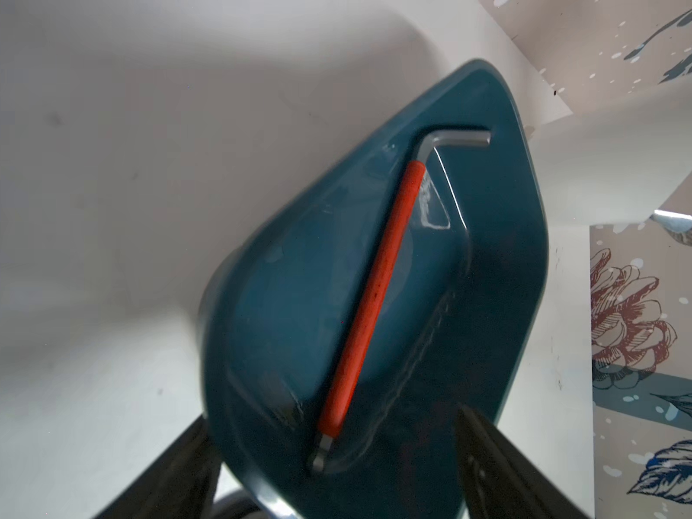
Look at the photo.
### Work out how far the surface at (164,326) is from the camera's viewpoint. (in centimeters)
12.3

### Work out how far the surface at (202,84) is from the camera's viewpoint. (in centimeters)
13.2

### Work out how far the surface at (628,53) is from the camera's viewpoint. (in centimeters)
42.7

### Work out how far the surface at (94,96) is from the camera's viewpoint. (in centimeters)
10.8

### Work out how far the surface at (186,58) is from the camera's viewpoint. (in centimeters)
12.8

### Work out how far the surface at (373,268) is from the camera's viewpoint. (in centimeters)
18.2

